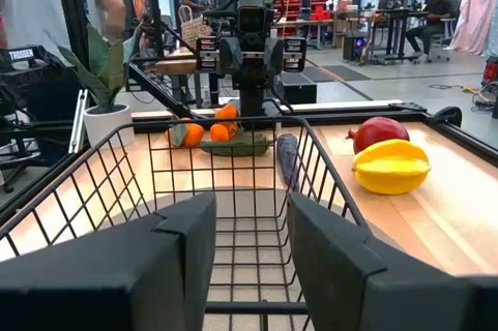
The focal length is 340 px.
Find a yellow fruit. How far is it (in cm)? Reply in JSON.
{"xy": [391, 166], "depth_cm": 44.0}
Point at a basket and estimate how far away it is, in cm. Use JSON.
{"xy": [188, 26], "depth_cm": 205.2}
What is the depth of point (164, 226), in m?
0.067
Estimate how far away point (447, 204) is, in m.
0.429
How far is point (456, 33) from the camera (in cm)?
378.9
